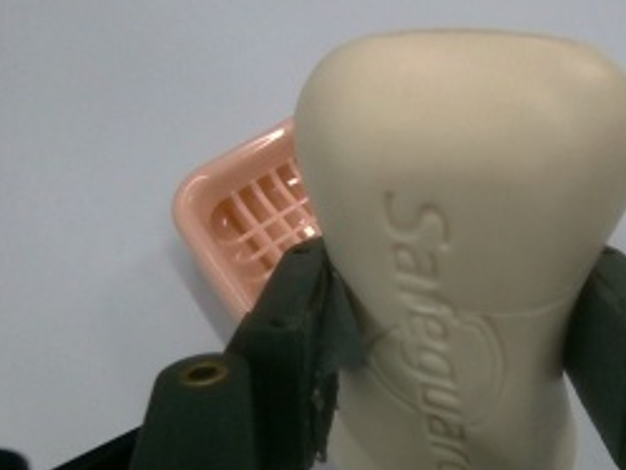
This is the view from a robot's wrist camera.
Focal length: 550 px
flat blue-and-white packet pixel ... Not visible.
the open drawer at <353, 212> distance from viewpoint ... No open drawer visible.
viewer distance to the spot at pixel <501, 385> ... 8 cm.
